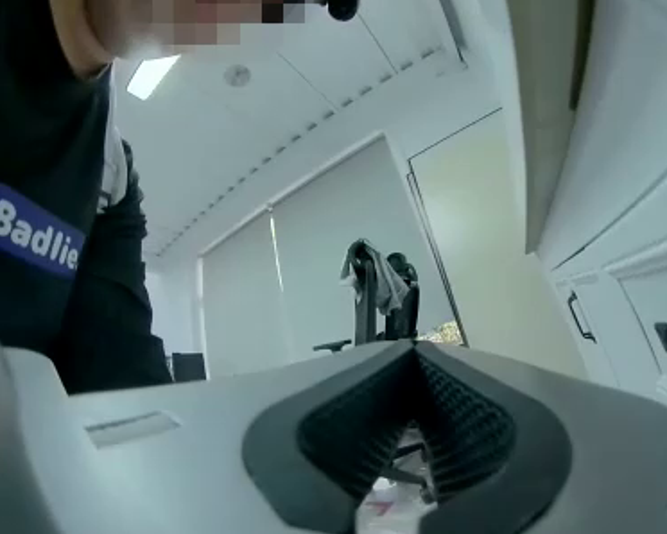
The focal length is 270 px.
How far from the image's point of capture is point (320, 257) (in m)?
2.946

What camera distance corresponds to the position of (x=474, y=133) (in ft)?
4.804

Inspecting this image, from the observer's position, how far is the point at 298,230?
317.6 cm

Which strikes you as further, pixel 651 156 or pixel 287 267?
pixel 287 267

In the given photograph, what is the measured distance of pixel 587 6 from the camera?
5.9 cm

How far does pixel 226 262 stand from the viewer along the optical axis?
3980mm

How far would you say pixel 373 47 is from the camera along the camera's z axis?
1.933 meters

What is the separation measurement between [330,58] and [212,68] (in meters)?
1.032

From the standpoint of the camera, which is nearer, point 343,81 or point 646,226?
point 646,226

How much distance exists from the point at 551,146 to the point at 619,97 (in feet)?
0.370

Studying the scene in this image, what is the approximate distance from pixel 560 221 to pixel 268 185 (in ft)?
11.060

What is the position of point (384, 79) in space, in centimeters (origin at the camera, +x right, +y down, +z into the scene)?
(41.2, -186.9, 229.3)

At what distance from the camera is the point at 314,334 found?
290.8 centimetres

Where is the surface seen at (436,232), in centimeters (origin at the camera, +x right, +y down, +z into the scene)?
(59.2, -19.4, 149.2)

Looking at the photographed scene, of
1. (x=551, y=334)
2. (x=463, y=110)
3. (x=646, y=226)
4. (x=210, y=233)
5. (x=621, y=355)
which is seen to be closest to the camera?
(x=646, y=226)

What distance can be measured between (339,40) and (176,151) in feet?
6.812

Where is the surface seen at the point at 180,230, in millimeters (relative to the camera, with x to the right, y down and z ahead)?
(-2448, -491, 4324)

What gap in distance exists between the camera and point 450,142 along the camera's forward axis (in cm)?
157.6

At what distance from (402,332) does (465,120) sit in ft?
5.927

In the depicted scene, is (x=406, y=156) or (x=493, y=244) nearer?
(x=493, y=244)

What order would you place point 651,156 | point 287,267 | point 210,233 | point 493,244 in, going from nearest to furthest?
1. point 651,156
2. point 493,244
3. point 287,267
4. point 210,233

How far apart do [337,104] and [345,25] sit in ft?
2.899

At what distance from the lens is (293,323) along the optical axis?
3093 mm
